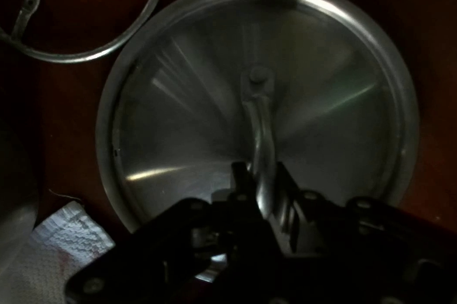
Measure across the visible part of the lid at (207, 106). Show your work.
Physical size ≈ 18.0 cm
Edges: (97, 118), (412, 86)
Size in pixels = √((412 − 97)² + (118 − 86)²) = 317 px
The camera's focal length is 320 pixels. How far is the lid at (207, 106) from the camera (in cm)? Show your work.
Distance = focal length × physical size ÷ size in pixels = 320 × 18.0 ÷ 317 = 18.2 cm
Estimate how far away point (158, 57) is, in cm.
18.5
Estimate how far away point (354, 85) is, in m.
0.181
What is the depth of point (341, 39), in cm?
17.5
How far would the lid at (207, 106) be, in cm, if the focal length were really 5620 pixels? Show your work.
Distance = focal length × physical size ÷ size in pixels = 5620 × 18.0 ÷ 317 = 319.1 cm
